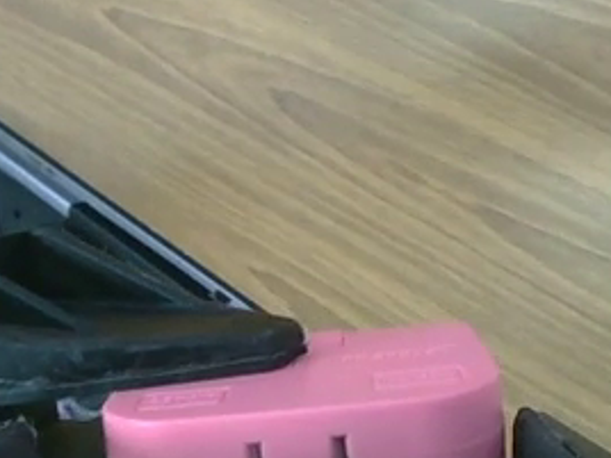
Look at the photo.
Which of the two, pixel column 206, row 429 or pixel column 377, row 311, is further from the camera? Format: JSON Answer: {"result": "pixel column 377, row 311"}
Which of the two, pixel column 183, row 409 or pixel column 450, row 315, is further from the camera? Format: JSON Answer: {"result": "pixel column 450, row 315"}
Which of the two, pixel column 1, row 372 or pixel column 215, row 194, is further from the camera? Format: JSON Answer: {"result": "pixel column 215, row 194"}
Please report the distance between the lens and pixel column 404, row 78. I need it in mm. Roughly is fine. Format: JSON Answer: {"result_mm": 369}
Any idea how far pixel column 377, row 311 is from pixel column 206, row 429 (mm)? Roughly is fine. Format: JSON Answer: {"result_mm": 279}
